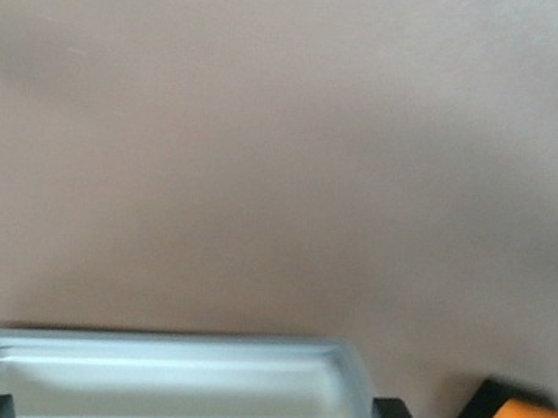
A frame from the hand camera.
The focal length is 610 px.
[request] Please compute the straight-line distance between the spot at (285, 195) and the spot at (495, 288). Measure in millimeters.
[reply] About 193 millimeters
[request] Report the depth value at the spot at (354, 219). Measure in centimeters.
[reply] About 44.7 centimeters
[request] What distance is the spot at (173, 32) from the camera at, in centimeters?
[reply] About 36.6 centimeters
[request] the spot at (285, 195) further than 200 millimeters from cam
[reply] Yes
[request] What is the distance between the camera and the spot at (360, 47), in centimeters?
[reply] About 38.9 centimeters
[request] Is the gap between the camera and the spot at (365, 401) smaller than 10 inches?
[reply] No
